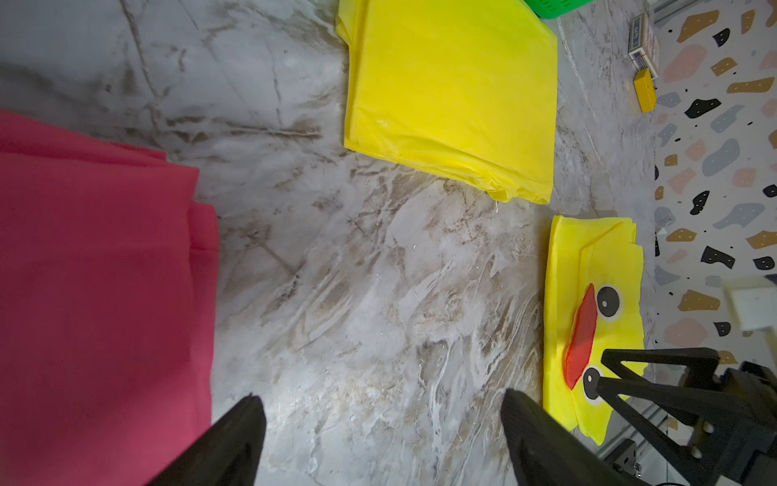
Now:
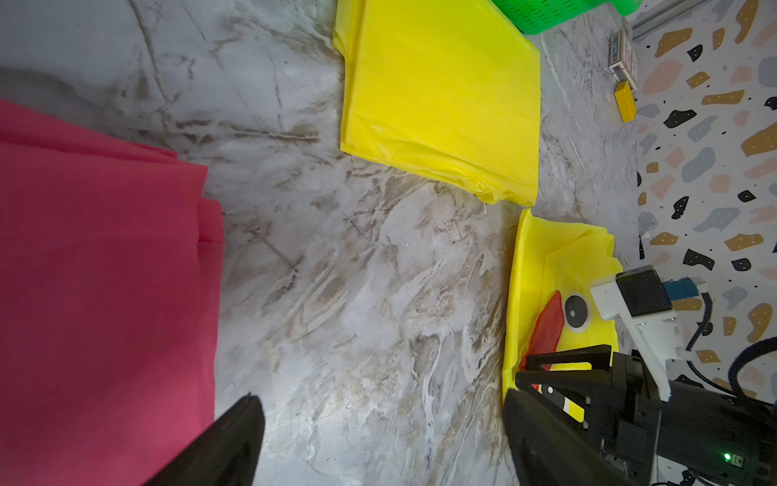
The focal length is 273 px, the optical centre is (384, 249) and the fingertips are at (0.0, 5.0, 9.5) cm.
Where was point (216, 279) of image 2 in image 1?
[211, 289]
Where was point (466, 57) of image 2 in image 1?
[479, 44]
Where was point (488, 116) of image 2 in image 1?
[501, 108]
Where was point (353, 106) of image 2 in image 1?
[358, 99]
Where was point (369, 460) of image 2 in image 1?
[374, 471]
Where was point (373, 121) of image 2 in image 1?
[379, 115]
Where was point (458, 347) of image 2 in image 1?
[467, 353]
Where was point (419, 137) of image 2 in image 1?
[428, 132]
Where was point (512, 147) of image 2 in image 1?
[526, 141]
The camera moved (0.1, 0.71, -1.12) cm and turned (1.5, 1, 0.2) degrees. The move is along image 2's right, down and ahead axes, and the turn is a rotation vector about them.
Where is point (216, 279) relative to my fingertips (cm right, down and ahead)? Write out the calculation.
Same point in image 1: (211, 289)
Lens distortion: small
Without the rotation = (211, 289) rotated by (-1.5, -1, -0.2) degrees = (204, 297)
Shift in y = 297 - 279 = 18 px
Pixels from centre = 297 - 249 = 48 px
Depth = (focal length × move down - pixels from centre × move ahead) / shift = (273 × 0.71 - 48 × (-1.12)) / 18 = (193.83 - (-53.76)) / 18 = 247.59 / 18 = 13.8 cm
Right of the camera = (x - centre x) × depth / focal length = (216 - 384) × 13.8 / 273 = -8.5 cm
Down from the camera = (y - centre y) × depth / focal length = (279 - 249) × 13.8 / 273 = 1.5 cm
From the fingertips = (right, down, depth) - fingertips = (-8.5, 1.5, 13.8) - (0.0, 5.0, 9.5) = (-8.5, -3.5, 4.3) cm
Between the fingers? no
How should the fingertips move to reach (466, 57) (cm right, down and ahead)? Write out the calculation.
Same point in image 1: (479, 44)
Lens distortion: small
Without the rotation = (479, 44) rotated by (-1.5, -1, -0.2) degrees = (471, 56)
Shift in x = 471 - 466 = 5 px, too small to triangulate
Estimated depth ≈ 23.9 cm
Right of the camera ≈ 7.2 cm
Down from the camera ≈ -15.8 cm
From the fingertips = (right, down, depth) - fingertips = (7.2, -15.8, 23.9) - (0.0, 5.0, 9.5) = (7.2, -20.8, 14.4) cm
Between the fingers? no
